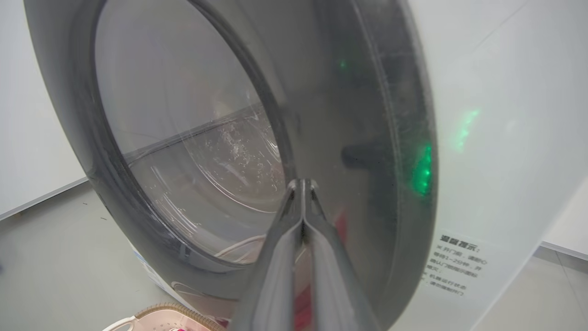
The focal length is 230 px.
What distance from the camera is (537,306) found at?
52.4 cm

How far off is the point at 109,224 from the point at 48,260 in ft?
0.594

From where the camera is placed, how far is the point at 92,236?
2.331 feet

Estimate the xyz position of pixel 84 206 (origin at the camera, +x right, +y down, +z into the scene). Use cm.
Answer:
(-79.4, 10.1, 83.8)

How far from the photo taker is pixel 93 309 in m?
0.512

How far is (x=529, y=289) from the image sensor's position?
0.565 m

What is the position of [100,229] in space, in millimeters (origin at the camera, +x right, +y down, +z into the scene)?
(-642, 165, 739)

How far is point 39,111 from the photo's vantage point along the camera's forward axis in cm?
69.9

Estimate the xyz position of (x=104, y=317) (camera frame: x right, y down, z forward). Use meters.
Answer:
(-0.433, 0.317, 0.499)

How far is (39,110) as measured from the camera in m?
0.700

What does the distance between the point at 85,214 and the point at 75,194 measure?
0.191 m

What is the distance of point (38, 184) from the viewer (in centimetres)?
74.8

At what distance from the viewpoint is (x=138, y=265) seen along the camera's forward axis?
622 mm

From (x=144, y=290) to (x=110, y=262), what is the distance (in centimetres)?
16.4

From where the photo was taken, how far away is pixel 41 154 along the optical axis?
2.411ft
